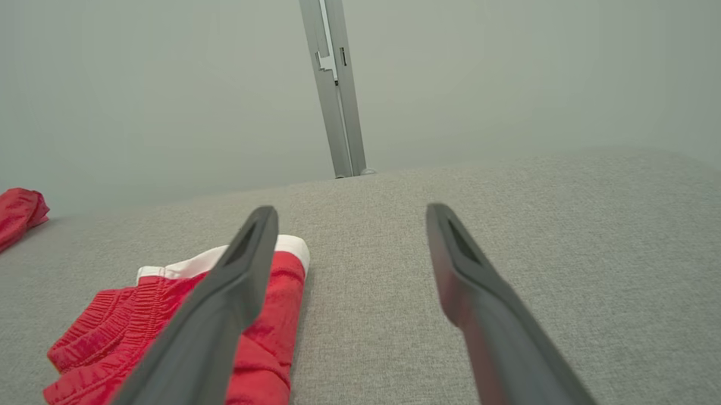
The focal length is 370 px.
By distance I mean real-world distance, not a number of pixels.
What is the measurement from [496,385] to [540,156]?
45.1 centimetres

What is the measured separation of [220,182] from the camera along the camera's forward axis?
0.775 m

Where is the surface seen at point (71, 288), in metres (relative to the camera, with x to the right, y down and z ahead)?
(-0.275, 0.083, 0.338)

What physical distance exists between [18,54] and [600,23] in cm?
107.7

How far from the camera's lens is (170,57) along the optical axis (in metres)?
0.664

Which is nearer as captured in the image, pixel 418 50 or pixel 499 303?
pixel 499 303

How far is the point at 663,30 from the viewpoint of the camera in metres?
0.630

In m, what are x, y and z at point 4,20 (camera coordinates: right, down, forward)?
(-0.681, -0.348, 0.635)

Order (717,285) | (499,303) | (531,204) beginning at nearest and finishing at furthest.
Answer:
(499,303), (717,285), (531,204)

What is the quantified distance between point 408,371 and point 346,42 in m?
0.573

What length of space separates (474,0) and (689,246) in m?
0.494

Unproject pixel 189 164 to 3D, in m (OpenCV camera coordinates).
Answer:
(-0.359, -0.079, 0.759)

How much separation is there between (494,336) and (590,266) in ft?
0.873

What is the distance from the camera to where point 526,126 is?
711 mm

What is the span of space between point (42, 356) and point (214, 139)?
52.7 cm

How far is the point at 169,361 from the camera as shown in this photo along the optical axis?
62 millimetres

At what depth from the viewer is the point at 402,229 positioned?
355 millimetres

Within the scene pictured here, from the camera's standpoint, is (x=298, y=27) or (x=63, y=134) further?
(x=63, y=134)

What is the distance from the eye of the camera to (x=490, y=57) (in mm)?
658

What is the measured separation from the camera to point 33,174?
780 mm

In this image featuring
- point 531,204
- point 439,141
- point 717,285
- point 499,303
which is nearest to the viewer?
point 499,303

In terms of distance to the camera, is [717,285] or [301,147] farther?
[301,147]

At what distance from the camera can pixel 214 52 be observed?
65.9 cm
